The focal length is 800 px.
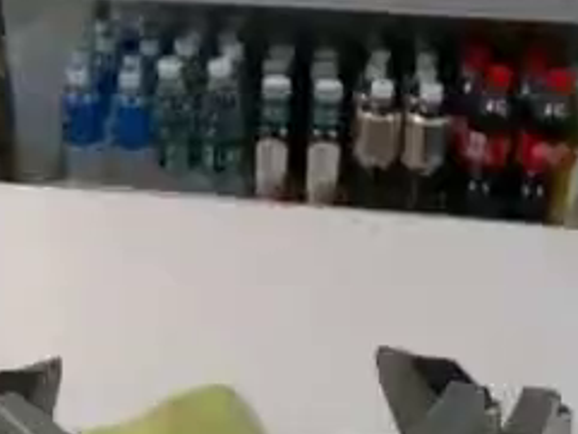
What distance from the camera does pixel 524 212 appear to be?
115.8cm

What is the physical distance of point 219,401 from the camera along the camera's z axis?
0.264 metres

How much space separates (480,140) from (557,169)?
0.110 m

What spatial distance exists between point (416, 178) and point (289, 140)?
19.0 centimetres

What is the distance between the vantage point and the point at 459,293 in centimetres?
32.8

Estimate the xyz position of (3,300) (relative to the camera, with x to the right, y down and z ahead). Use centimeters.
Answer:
(-11.3, 3.3, 30.5)

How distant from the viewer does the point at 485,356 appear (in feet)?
0.966

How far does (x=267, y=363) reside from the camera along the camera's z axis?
11.16 inches

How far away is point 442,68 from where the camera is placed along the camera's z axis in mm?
1212

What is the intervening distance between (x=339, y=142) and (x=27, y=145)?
0.455 metres

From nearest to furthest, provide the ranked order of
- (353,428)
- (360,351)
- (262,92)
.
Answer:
(353,428), (360,351), (262,92)

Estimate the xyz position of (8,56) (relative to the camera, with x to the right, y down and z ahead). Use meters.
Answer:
(-0.374, -0.213, 1.021)

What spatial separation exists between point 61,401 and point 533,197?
0.977 meters

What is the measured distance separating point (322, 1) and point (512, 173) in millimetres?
363

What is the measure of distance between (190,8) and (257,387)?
1.111m

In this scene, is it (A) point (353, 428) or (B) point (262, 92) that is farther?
(B) point (262, 92)

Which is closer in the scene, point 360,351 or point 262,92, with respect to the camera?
point 360,351

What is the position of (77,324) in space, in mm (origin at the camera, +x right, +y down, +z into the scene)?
(-81, 41, 296)

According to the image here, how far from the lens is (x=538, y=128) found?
3.621 ft

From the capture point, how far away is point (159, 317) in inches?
11.89

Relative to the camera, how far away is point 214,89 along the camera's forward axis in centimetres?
111.5

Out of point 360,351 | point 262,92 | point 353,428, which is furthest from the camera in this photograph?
point 262,92
